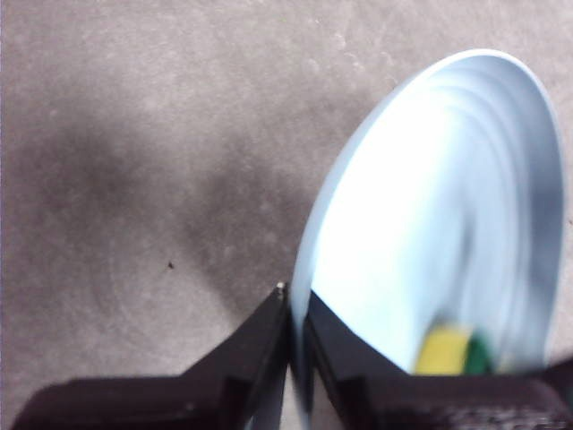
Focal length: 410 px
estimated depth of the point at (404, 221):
17.3 centimetres
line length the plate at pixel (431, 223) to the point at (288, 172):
12.4 centimetres
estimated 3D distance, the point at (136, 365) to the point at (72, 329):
3.8 centimetres
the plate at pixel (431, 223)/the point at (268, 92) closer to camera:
the plate at pixel (431, 223)
